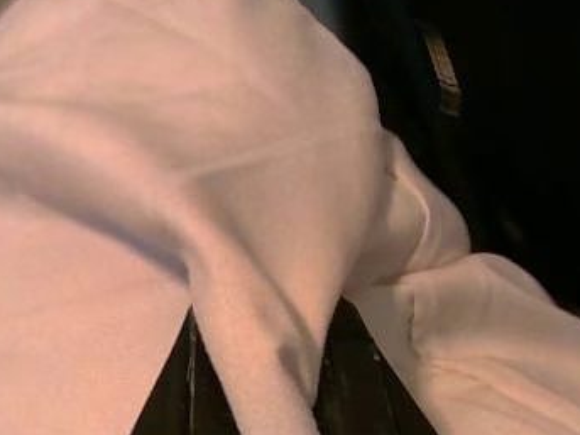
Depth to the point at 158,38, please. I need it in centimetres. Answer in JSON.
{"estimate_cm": 15.7}
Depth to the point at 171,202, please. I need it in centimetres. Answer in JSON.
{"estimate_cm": 10.2}
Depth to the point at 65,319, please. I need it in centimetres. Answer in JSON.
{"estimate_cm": 11.3}
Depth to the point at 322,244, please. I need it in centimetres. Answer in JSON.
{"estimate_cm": 10.1}
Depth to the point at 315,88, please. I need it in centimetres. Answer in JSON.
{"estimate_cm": 12.7}
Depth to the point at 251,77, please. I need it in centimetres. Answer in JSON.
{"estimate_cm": 12.8}
